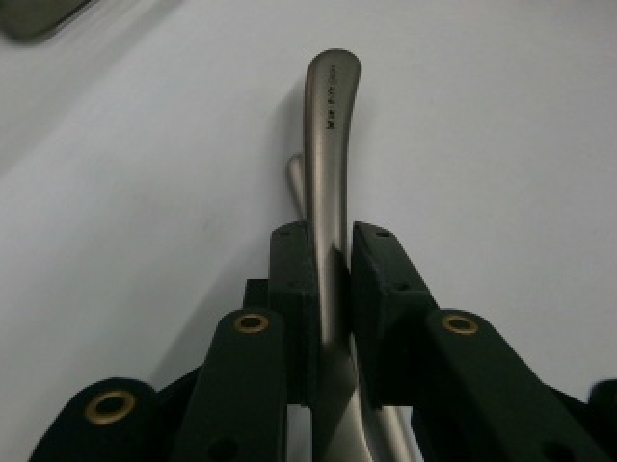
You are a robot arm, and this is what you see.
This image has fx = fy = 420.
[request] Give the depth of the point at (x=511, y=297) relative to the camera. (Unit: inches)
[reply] 5.3 in
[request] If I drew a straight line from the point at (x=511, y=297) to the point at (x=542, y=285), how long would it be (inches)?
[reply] 0.5 in
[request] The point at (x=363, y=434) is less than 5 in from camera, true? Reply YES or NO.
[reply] YES
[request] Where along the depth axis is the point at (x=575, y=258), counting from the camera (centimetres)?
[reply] 14.6 cm
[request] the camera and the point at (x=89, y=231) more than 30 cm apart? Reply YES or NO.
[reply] NO
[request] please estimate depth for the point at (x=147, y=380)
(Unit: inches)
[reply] 4.3 in
